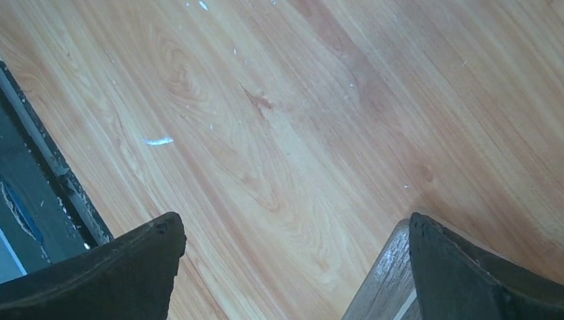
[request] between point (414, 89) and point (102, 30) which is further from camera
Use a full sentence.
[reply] Between point (414, 89) and point (102, 30), the object deeper in the scene is point (102, 30).
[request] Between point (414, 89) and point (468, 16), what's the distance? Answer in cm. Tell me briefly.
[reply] Going straight from point (414, 89) to point (468, 16) covers 4.2 centimetres.
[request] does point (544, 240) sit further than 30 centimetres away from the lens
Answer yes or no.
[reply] no
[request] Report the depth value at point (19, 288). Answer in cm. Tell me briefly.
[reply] Point (19, 288) sits 8.1 centimetres from the camera.
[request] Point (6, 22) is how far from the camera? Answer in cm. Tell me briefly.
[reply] In camera coordinates, point (6, 22) has a depth of 39.0 centimetres.
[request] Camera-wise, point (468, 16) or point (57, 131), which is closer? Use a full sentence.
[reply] In this photo, of point (468, 16) and point (57, 131), the one closer to the camera is point (468, 16).
